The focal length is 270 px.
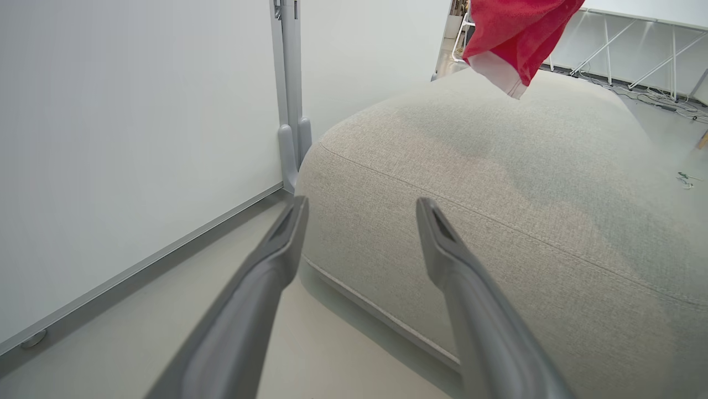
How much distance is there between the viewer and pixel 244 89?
54.8cm

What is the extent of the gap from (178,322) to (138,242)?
6.46 inches

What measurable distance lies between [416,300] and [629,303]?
0.706 feet

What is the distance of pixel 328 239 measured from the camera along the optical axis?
41.3 cm

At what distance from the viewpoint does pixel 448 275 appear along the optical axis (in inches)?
3.20

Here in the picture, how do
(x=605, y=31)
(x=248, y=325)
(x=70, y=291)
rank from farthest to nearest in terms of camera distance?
(x=605, y=31) > (x=70, y=291) > (x=248, y=325)

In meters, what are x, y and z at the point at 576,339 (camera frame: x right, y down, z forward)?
(0.223, 0.151, 0.259)

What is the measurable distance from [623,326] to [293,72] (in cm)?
70.0

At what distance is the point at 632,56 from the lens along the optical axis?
2469 millimetres

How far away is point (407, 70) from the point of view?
45.26 inches

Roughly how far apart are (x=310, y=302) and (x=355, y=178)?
0.31 meters

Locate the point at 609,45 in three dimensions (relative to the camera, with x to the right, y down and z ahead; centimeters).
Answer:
(256.1, -144.8, 255.1)

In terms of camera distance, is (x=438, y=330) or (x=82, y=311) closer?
(x=438, y=330)

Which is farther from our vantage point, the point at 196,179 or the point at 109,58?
the point at 196,179

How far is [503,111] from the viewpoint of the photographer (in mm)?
463

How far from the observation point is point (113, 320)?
46.5 cm

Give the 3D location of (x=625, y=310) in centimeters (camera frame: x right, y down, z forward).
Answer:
(25.6, 11.4, 24.0)

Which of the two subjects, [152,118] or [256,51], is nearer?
[152,118]

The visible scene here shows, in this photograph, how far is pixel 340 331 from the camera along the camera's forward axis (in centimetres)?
49.6

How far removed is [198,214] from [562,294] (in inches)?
24.58

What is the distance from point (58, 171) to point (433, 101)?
596 mm

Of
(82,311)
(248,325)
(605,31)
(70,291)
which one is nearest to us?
(248,325)

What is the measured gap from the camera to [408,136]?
39.0 centimetres
